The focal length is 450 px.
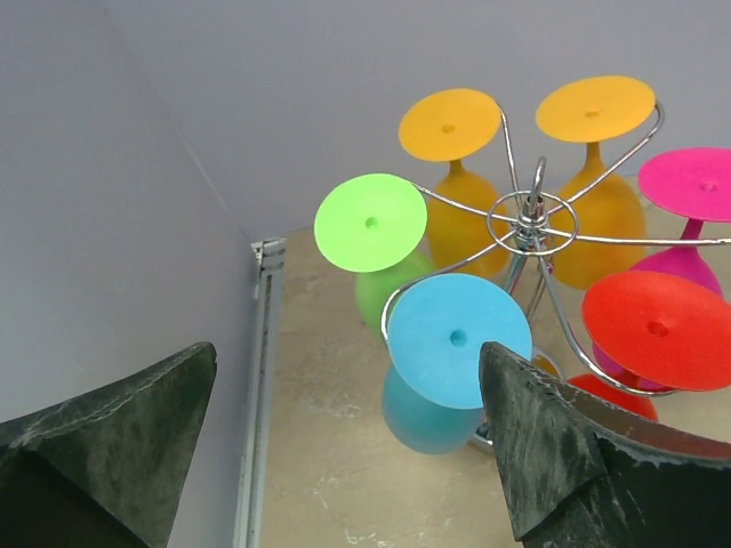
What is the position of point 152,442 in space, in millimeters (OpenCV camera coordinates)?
(-52, 39, 105)

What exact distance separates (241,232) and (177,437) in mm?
677

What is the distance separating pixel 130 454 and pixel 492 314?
0.188 m

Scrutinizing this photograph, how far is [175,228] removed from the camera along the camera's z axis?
55.8 cm

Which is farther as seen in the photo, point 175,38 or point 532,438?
point 175,38

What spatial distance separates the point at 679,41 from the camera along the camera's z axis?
556 millimetres

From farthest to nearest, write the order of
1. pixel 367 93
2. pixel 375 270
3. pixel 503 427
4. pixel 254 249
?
pixel 254 249, pixel 367 93, pixel 375 270, pixel 503 427

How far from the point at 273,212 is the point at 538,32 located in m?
0.462

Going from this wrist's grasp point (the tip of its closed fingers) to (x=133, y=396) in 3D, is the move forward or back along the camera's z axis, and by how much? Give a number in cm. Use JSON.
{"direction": "back", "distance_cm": 5.2}

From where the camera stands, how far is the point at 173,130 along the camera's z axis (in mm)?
593

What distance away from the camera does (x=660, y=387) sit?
0.224 meters

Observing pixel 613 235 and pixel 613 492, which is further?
pixel 613 235

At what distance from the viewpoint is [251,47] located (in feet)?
1.729

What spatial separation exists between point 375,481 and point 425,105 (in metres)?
0.413

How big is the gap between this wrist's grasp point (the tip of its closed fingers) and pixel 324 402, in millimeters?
465

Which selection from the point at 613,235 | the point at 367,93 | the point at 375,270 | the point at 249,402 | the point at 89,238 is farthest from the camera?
the point at 249,402

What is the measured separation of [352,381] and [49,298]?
14.13 inches

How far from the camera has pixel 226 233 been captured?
70.6 cm

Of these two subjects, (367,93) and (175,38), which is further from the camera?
(367,93)

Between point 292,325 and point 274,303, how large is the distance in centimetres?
7.1

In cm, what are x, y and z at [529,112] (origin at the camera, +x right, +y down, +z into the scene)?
(22.3, -23.3, 62.2)

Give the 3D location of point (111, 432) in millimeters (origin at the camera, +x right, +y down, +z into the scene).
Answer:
(-52, 31, 88)

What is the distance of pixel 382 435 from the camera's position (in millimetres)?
548

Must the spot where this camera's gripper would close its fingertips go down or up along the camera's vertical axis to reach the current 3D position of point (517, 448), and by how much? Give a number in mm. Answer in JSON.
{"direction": "down", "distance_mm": 18}

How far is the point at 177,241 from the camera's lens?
0.559 m

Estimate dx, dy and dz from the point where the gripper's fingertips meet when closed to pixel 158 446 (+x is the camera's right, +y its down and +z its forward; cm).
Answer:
(-4.4, 1.6, -4.1)

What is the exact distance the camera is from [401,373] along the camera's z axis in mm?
225
